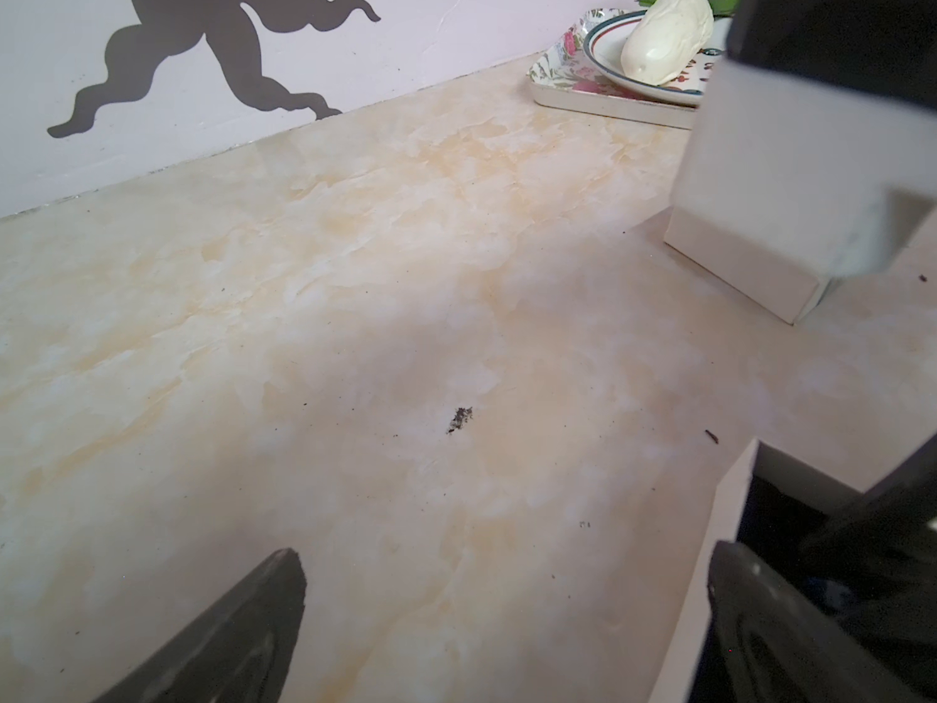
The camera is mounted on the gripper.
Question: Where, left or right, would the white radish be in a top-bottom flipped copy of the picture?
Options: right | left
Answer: right

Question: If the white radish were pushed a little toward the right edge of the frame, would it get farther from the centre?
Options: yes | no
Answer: yes

